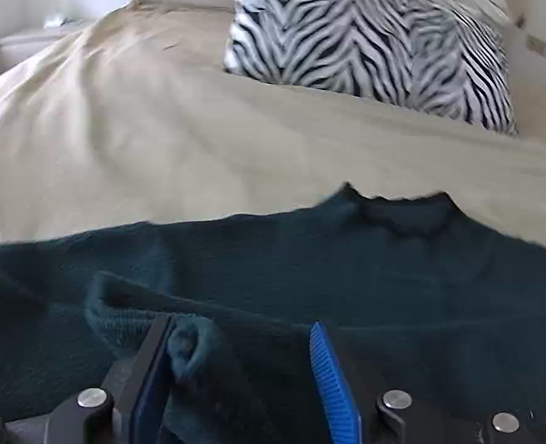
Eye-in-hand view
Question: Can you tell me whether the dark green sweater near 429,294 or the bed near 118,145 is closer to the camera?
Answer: the dark green sweater

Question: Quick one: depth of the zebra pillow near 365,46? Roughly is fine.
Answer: 24 inches

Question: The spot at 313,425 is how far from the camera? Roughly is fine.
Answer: 6 inches

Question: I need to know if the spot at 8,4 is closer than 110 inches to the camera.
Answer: yes

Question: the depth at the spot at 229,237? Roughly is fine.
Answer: 10 inches

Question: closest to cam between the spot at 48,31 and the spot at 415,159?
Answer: the spot at 415,159

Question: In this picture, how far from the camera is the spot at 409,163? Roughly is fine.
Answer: 17 inches

